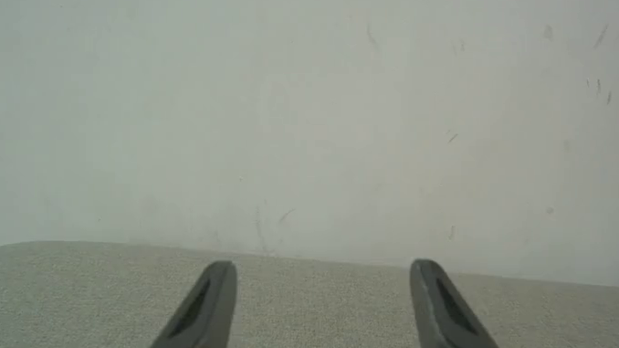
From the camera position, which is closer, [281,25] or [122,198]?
[281,25]

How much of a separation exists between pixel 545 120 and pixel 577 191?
0.115 metres

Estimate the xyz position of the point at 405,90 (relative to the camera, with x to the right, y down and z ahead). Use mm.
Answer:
(115, -100, 545)

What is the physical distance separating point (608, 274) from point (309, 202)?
449 mm

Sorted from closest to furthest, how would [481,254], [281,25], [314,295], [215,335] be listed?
[215,335] < [314,295] < [281,25] < [481,254]

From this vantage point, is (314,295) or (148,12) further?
(148,12)

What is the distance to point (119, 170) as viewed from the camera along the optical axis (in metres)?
0.616

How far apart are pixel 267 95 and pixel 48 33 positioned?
0.265 m

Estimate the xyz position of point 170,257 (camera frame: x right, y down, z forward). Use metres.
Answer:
(-0.143, 0.086, 0.464)

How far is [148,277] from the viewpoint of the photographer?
420 millimetres

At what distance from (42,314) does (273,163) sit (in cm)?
31.3

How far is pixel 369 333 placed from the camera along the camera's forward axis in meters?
0.341

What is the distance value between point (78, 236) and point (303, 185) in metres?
0.334

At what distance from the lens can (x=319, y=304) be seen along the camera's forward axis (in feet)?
1.242

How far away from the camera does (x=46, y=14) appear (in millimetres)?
547

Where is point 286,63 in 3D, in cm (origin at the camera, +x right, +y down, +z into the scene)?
(-2.8, -13.0, 54.5)

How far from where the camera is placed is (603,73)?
517 millimetres

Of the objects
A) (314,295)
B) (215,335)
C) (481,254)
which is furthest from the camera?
(481,254)

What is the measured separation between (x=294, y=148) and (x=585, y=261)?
445 millimetres

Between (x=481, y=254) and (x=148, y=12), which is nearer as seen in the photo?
(x=148, y=12)

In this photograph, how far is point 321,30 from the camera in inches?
20.80

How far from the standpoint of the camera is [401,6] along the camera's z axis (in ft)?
1.678

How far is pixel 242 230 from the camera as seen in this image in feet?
2.084
